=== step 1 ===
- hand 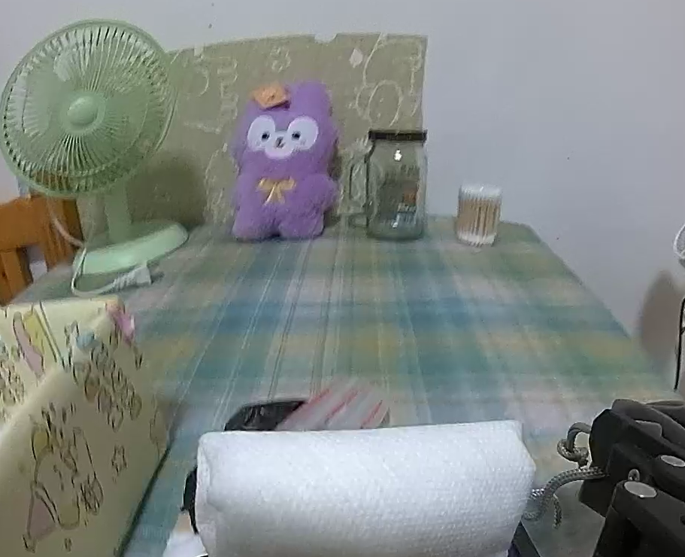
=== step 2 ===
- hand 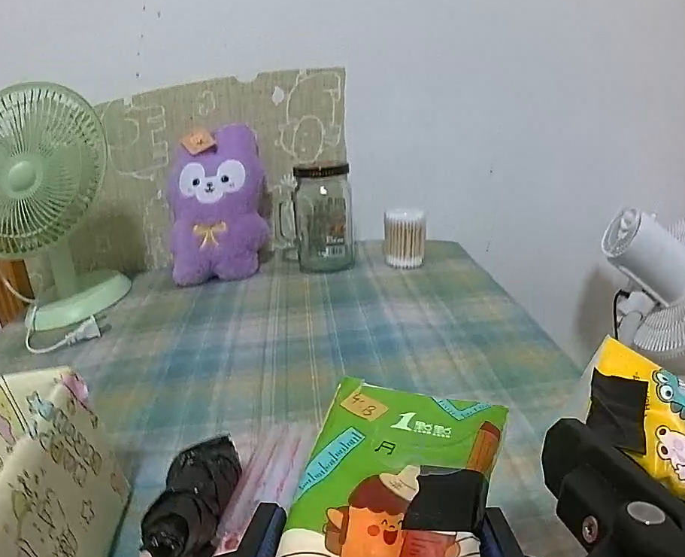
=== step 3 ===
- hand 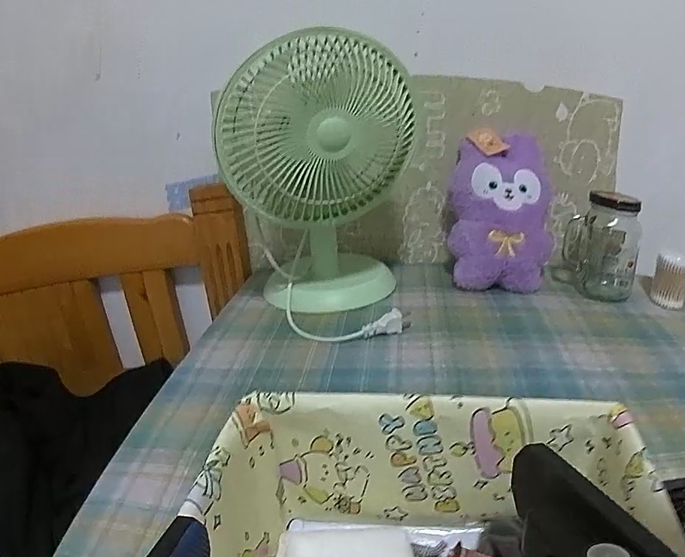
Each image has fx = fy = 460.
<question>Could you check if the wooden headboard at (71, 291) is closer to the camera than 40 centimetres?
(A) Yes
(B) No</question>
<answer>(B)</answer>
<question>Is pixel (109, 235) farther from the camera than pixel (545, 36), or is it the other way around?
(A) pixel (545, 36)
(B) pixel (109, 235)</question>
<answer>(B)</answer>
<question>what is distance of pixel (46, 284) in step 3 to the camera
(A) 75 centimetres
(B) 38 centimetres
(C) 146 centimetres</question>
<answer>(A)</answer>
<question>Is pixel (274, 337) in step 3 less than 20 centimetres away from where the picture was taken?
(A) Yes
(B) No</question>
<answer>(B)</answer>
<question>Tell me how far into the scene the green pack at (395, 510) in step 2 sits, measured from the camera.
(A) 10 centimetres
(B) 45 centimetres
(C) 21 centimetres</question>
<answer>(A)</answer>
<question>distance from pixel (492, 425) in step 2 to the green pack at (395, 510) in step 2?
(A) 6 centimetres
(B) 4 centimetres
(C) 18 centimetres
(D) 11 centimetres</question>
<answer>(B)</answer>
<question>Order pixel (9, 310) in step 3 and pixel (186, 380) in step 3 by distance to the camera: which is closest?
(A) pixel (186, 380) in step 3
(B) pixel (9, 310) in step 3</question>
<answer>(A)</answer>
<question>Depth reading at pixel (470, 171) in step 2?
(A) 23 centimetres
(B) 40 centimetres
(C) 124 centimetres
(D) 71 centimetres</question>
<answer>(D)</answer>
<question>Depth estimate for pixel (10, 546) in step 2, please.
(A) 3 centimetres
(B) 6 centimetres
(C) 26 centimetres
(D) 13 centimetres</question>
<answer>(D)</answer>
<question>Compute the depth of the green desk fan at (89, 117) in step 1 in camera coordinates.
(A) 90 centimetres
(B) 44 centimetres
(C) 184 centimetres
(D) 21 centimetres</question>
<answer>(B)</answer>
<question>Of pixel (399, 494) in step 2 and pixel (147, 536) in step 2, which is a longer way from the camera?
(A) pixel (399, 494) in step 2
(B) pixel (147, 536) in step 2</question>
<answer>(B)</answer>
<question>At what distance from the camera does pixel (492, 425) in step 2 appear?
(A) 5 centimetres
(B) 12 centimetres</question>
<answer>(B)</answer>
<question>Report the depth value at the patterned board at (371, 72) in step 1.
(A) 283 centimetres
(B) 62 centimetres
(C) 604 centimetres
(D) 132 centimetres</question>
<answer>(B)</answer>
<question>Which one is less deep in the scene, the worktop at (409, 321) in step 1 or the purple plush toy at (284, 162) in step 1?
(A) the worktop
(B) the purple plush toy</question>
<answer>(A)</answer>
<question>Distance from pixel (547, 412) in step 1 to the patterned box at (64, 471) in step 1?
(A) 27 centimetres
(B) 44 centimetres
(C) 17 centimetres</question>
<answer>(A)</answer>
